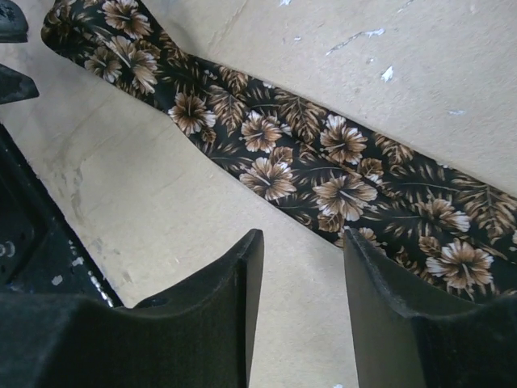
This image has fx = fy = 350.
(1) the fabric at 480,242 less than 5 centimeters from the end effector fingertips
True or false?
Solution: False.
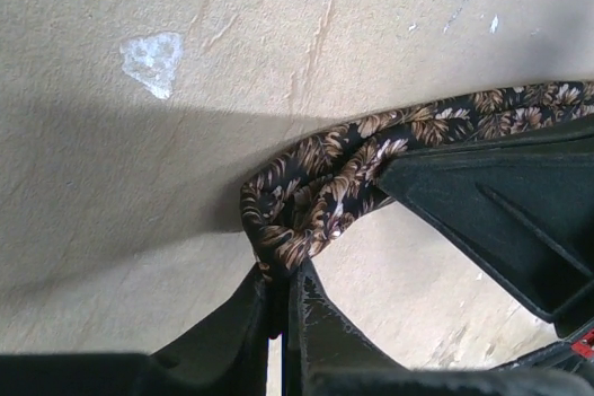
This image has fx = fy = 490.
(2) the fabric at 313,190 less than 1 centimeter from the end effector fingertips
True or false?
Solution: False.
